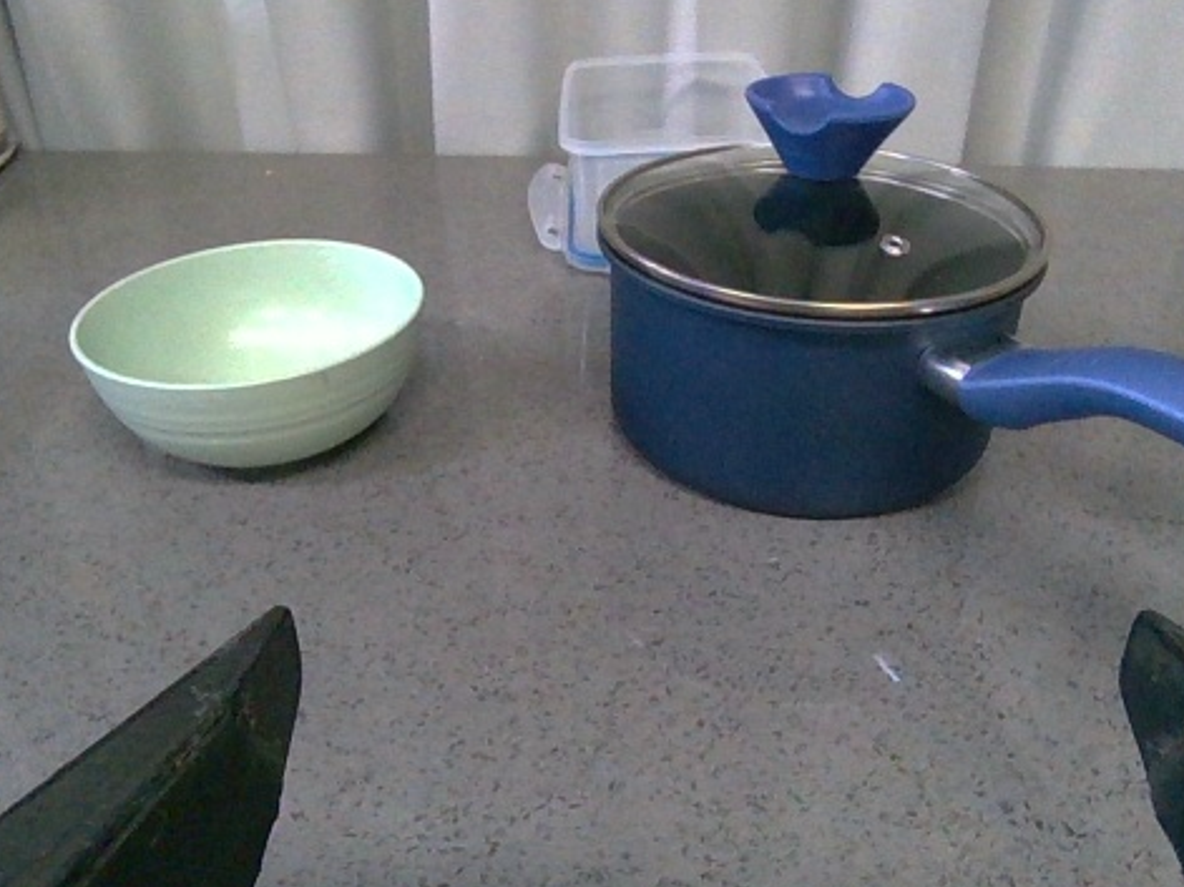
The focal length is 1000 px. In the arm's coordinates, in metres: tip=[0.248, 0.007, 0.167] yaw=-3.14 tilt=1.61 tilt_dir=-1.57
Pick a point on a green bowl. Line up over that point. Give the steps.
Green bowl: pixel (242, 355)
Going straight down, the gripper lands: below the picture
Offset right in the picture: about -0.175 m
Offset up in the picture: about 0.327 m
Picture right, in the arm's axes = (cos(yaw), sin(yaw)) = (cos(-3.14), sin(-3.14)) = (-1.000, -0.002)
Picture up, in the arm's axes = (-sin(yaw), cos(yaw)) = (0.002, -1.000)
Move = offset right * picture right + offset up * picture up = -0.175 * (-1.000, -0.002) + 0.327 * (0.002, -1.000) = (0.176, -0.327) m
New position = tip + move = (0.248, 0.007) + (0.176, -0.327) = (0.424, -0.320) m
Length of the move = sqrt(0.176^2 + (-0.327)^2) = 0.371 m
Lined up before the move (within 0.02 m)? 0.371 >= 0.02, so no
